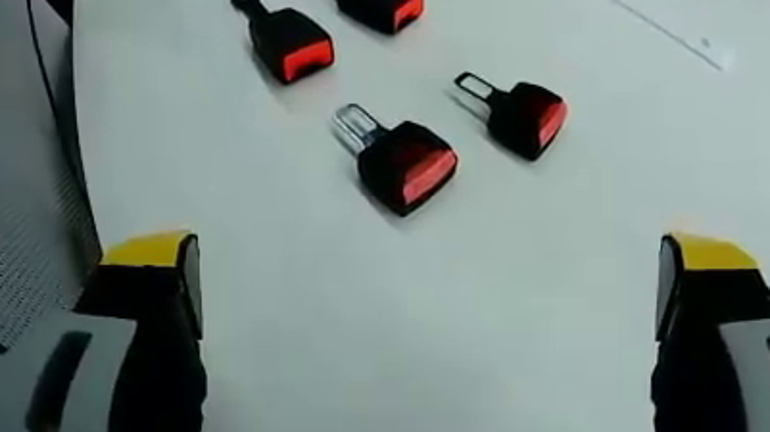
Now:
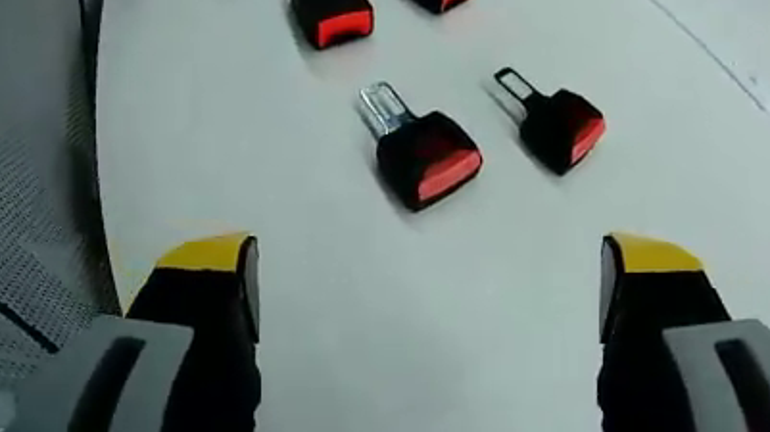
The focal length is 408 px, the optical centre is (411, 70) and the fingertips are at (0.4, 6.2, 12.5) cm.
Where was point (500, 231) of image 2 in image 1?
[485, 221]
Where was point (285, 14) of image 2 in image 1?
[249, 56]
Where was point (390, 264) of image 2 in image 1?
[384, 272]
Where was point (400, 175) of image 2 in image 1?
[383, 185]
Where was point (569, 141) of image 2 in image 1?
[535, 127]
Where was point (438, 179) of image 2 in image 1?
[419, 181]
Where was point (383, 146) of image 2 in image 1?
[362, 162]
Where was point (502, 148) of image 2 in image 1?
[473, 145]
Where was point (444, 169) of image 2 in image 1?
[423, 172]
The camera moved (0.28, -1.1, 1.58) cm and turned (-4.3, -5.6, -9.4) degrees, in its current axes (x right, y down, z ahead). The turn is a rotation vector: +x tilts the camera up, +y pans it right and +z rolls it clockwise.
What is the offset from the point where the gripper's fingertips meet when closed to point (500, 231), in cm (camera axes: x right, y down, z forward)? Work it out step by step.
Same point in image 1: (485, 221)
Lens distortion: too large to triangulate
Depth by eye ≈ 22.7 cm
Right of the camera ≈ 5.3 cm
Down from the camera ≈ 9.7 cm
From the fingertips = (right, down, depth) − fingertips = (5.3, 9.7, 22.7) − (0.4, 6.2, 12.5) = (4.9, 3.5, 10.2) cm
Between the fingers? no
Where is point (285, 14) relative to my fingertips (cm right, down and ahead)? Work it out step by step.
Same point in image 1: (249, 56)
Lens distortion: too large to triangulate
Depth by eye ≈ 32.8 cm
Right of the camera ≈ -10.6 cm
Down from the camera ≈ -4.7 cm
From the fingertips = (right, down, depth) − fingertips = (-10.6, -4.7, 32.8) − (0.4, 6.2, 12.5) = (-11.0, -10.9, 20.3) cm
Between the fingers? no
